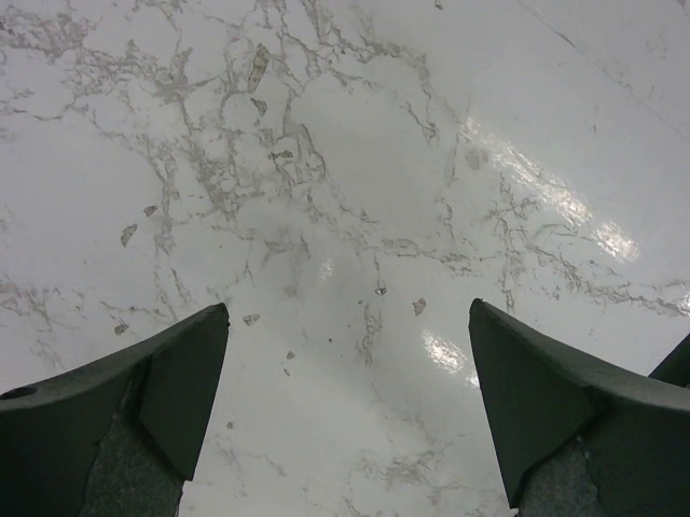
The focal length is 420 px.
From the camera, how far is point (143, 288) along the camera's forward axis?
26.5 cm

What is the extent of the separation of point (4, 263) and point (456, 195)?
0.937ft

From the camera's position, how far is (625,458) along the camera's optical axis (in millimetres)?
64

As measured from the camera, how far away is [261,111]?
0.244 metres

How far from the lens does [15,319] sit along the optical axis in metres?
0.272

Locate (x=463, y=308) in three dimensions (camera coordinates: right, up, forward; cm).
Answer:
(6.8, -2.9, 25.7)

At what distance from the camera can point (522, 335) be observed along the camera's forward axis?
4.23 inches

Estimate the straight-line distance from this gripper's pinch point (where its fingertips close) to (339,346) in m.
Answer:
0.121

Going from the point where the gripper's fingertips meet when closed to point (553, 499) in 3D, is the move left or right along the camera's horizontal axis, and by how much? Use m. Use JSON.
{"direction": "right", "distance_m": 0.044}

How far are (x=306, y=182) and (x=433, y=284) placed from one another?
9.8 centimetres

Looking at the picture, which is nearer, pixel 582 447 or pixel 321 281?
pixel 582 447

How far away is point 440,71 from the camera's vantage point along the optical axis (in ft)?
0.774

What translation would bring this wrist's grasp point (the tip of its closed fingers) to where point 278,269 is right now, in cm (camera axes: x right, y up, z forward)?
(-4.2, 1.3, 10.9)

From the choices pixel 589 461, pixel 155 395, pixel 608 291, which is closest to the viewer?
pixel 589 461

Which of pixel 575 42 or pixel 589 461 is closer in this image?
pixel 589 461

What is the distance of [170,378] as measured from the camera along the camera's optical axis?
10.3 centimetres

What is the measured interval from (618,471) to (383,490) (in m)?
0.246

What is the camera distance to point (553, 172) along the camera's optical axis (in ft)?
0.794

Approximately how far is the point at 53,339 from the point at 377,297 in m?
0.213

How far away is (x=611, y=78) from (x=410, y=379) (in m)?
0.210

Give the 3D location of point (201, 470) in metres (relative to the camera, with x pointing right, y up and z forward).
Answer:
(-0.101, -0.142, 0.283)

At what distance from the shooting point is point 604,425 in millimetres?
69

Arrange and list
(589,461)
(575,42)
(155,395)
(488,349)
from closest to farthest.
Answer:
(589,461)
(155,395)
(488,349)
(575,42)

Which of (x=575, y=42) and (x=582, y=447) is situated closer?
(x=582, y=447)

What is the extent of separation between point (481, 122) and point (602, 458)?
0.674 feet

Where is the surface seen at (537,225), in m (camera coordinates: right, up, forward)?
(0.109, 0.020, 0.247)

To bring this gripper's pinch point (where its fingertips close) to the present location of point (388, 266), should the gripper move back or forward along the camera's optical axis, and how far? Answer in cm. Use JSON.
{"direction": "forward", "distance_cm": 10.6}
